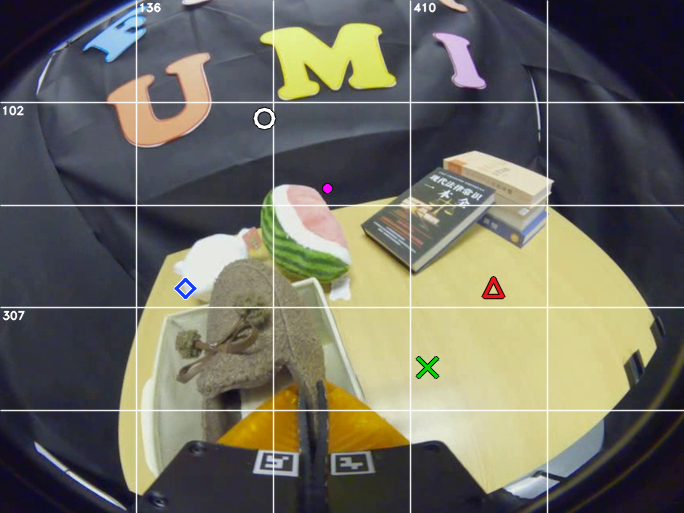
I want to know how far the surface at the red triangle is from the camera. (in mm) 414 mm
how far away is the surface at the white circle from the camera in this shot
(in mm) 578 mm
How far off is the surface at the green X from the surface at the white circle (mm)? 735 mm
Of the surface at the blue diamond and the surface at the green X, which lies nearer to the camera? the surface at the green X
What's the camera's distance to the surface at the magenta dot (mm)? 742 mm
